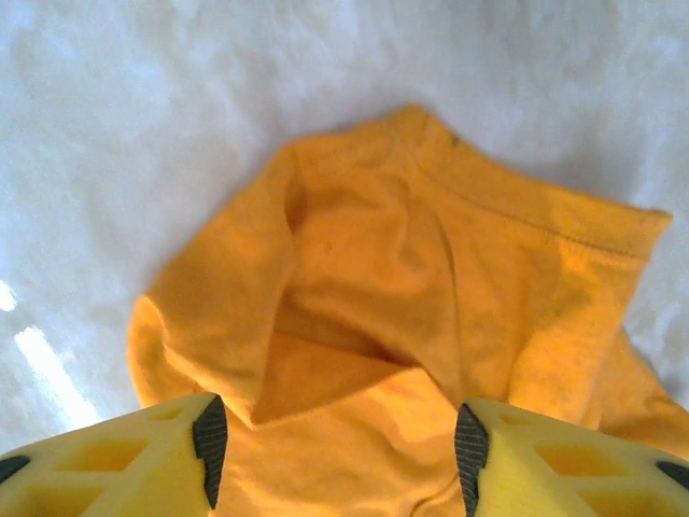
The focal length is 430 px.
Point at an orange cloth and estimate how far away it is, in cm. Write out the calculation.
Position in the image: (391, 277)
Endpoints: (130, 340), (632, 292)
Span in the image = sqrt((632 - 130)**2 + (340 - 292)**2) = 504 px
Real span ~ 21.3 cm
Distance = focal length * real span / span in the image = 430 * 21.3 / 504 = 18.2 cm
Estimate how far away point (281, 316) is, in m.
0.177
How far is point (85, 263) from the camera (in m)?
0.157
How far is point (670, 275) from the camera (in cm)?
24.9
